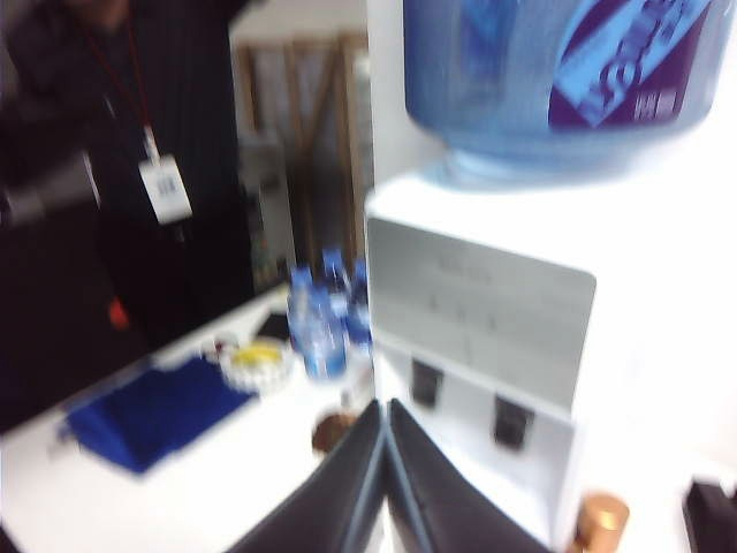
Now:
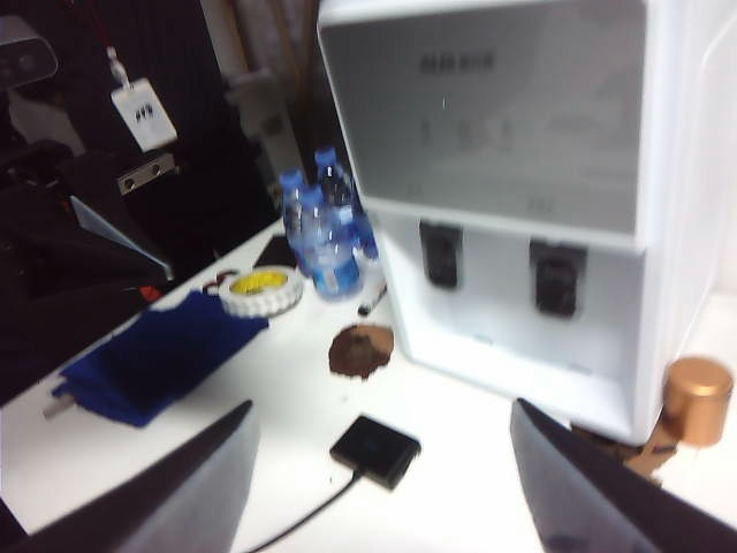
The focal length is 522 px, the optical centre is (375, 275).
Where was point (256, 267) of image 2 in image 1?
[252, 341]
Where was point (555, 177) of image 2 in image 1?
[520, 361]
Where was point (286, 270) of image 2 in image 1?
[278, 345]
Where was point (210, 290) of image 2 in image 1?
[209, 358]
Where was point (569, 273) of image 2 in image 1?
[521, 421]
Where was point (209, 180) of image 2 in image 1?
[213, 241]
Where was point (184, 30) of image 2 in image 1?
[220, 114]
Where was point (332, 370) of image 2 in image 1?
[313, 446]
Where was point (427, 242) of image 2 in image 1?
[416, 371]
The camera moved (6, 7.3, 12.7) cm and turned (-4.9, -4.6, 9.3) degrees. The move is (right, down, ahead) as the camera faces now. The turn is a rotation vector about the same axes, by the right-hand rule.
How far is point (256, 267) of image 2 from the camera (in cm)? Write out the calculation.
Same point in image 1: (252, 341)
Lens distortion: small
Without the rotation = (252, 341) rotated by (4.9, 4.6, -9.3) degrees = (305, 311)
Shift in x = 305 - 256 = 49 px
Pixels from centre = 305 - 375 = -70 px
Depth = (focal length × move right - pixels from centre × move ahead) / shift = (522 × 6 - (-70) × 12.7) / 49 = (3132 - (-889)) / 49 = 4021 / 49 = 82.1 cm
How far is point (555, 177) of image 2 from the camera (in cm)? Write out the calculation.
Same point in image 1: (520, 361)
Lens distortion: small
Without the rotation = (520, 361) rotated by (4.9, 4.6, -9.3) degrees = (573, 289)
Shift in y = 289 - 177 = 112 px
Pixels from centre = 289 - 275 = 14 px
Depth = (focal length × move down - pixels from centre × move ahead) / shift = (522 × 7.3 - 14 × 12.7) / 112 = (3810.6 - 177.8) / 112 = 3632.8 / 112 = 32.4 cm
